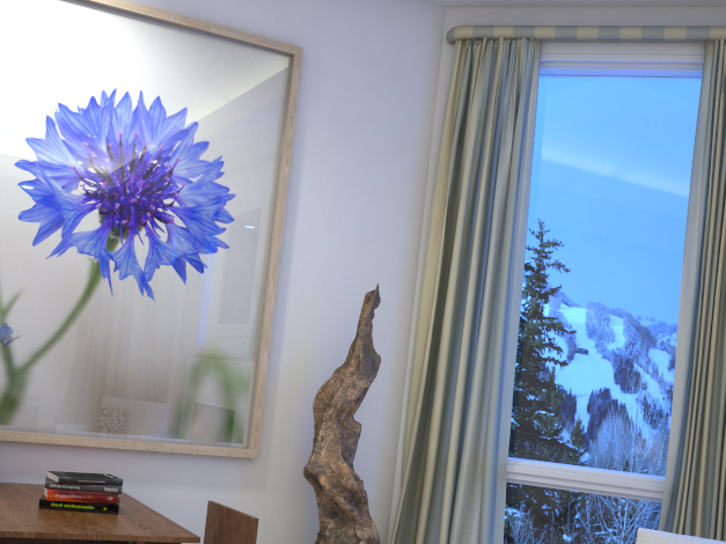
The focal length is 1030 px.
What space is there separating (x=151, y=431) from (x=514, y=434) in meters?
1.34

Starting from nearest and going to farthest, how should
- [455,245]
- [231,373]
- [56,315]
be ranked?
1. [56,315]
2. [231,373]
3. [455,245]

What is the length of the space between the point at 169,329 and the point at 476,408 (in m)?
1.13

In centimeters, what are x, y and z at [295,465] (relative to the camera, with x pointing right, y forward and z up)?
(-24, 365, -70)

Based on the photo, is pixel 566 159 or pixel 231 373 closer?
pixel 231 373

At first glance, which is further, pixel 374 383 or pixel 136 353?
pixel 374 383

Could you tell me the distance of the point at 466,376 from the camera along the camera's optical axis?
3.73 metres

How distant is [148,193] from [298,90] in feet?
2.17

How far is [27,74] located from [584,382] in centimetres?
218

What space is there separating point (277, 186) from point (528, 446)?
1.32 m

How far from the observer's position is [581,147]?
3881 millimetres

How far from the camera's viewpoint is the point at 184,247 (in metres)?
3.50

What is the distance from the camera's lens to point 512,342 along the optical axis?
3760 millimetres

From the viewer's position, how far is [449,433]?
3.76 metres

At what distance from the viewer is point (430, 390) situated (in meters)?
3.82

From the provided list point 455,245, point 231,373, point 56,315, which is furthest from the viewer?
point 455,245

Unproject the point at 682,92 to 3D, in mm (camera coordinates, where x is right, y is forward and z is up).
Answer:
(1160, 3806, 649)

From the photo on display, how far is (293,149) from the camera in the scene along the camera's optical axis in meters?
3.71

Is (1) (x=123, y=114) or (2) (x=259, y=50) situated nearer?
(1) (x=123, y=114)

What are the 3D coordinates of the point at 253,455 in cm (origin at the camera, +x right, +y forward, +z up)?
(-39, 355, -64)

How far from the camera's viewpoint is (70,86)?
11.0 feet

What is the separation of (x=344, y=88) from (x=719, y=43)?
4.37 feet

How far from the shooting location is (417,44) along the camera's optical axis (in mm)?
3963
